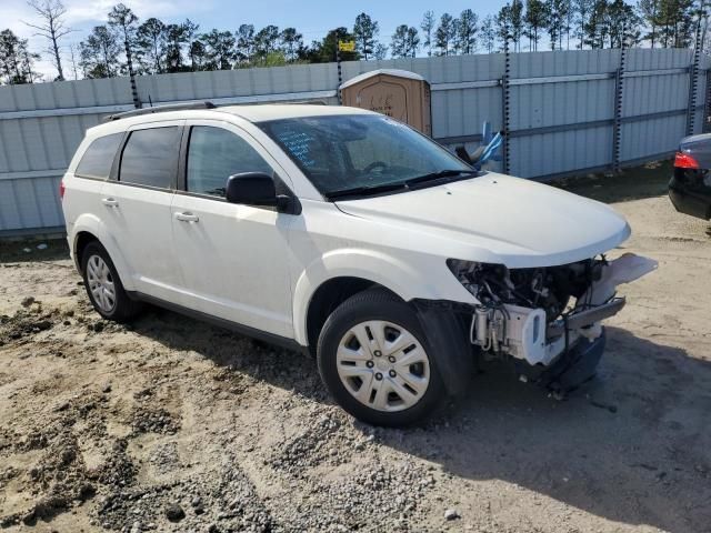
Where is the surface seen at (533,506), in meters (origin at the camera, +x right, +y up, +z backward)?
(0.83, -1.12, -2.96)

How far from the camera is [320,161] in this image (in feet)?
13.0

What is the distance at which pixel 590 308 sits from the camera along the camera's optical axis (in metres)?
3.63

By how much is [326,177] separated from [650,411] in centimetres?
237

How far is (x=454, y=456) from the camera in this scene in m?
3.37

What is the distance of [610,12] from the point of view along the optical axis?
55.2 m

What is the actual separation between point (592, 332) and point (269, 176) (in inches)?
83.9

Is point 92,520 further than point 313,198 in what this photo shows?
No

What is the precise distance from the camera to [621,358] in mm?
4441

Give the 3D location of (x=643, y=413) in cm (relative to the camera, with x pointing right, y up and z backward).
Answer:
(169, -86, -371)

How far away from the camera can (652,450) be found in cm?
335

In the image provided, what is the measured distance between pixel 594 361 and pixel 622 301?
15.5 inches

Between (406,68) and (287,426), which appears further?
(406,68)

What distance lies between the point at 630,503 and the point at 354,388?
1504mm

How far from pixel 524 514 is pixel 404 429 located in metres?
0.86

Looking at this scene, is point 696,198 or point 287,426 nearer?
point 287,426

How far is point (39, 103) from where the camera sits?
372 inches

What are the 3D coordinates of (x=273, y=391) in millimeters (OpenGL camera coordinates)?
(-543, -832, -4223)

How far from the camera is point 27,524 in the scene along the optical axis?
3.00 m

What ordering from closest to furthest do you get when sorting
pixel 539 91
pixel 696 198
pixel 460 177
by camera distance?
pixel 460 177, pixel 696 198, pixel 539 91

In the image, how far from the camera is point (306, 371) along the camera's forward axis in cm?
446

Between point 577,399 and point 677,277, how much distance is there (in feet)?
9.67

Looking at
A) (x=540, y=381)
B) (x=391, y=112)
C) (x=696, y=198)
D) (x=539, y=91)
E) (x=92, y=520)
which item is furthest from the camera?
(x=539, y=91)
